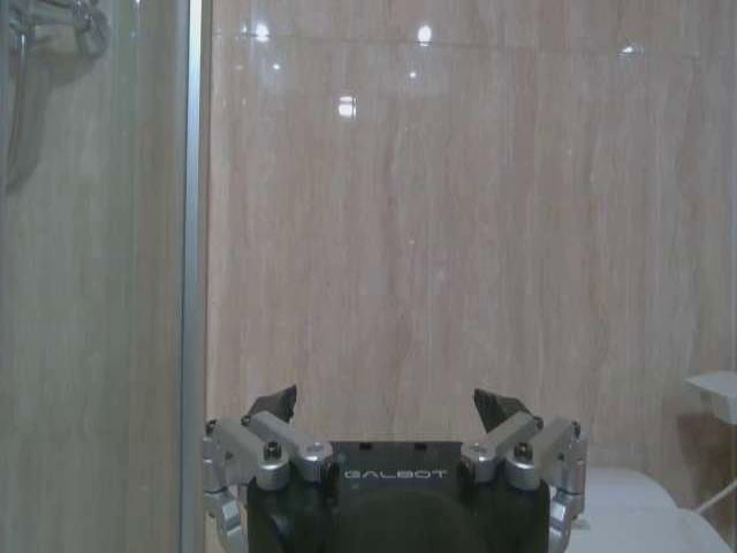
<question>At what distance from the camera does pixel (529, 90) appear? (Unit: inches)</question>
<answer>Around 29.9in</answer>
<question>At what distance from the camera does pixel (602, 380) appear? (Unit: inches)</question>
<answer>Around 28.7in</answer>
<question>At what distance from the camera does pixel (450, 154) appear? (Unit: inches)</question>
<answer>Around 29.4in</answer>
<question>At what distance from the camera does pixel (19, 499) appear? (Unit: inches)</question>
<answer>Around 27.0in</answer>
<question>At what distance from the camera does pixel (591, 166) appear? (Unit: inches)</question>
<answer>Around 29.5in</answer>
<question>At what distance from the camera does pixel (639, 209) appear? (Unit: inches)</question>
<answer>Around 29.4in</answer>
